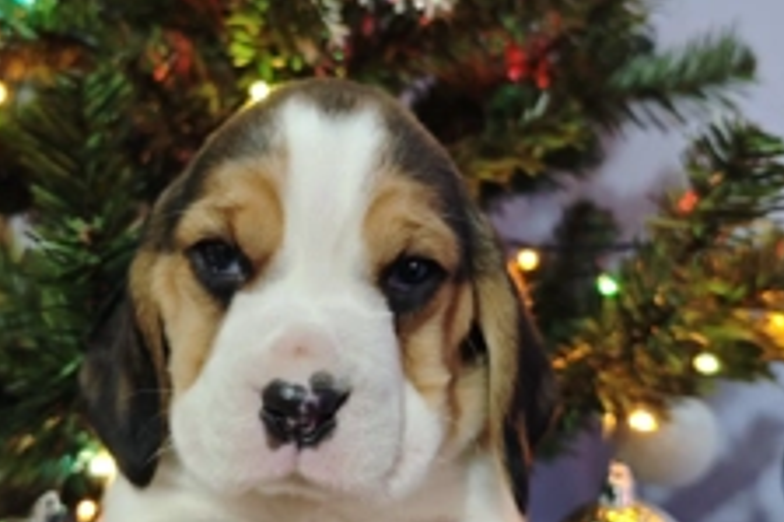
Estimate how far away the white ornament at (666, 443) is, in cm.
62.0
